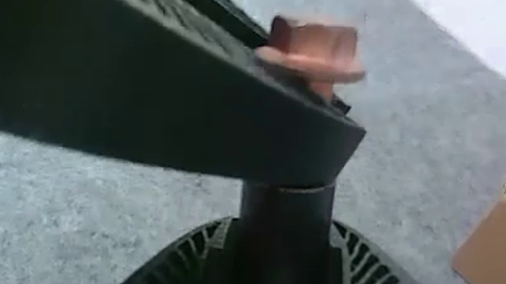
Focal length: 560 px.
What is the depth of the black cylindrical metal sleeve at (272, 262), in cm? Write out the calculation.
Real size ≈ 1.9 cm
Edge pixels: (235, 259), (325, 268)
Apparent size = √((325 - 235)² + (268 - 259)²) = 90 px
Depth = focal length · real size / apparent size = 560 · 1.9 / 90 = 11.8 cm
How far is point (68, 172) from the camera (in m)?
0.314
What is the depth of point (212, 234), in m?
0.121
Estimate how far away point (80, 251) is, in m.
0.280
